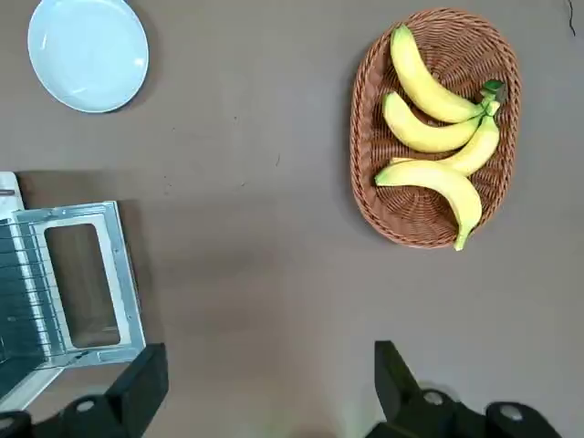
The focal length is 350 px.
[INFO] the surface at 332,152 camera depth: 57.3 centimeters.
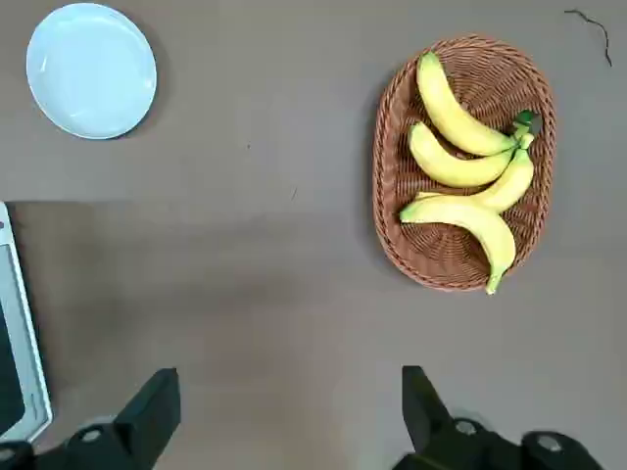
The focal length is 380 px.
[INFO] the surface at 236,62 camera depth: 54.3 centimeters.
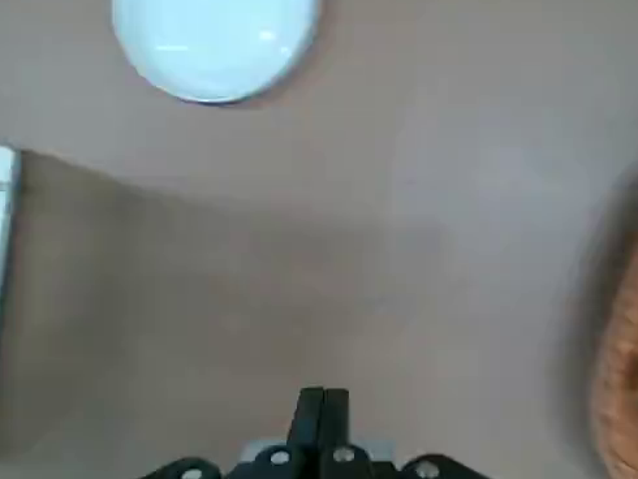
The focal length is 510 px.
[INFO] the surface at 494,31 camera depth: 40.9 centimeters.
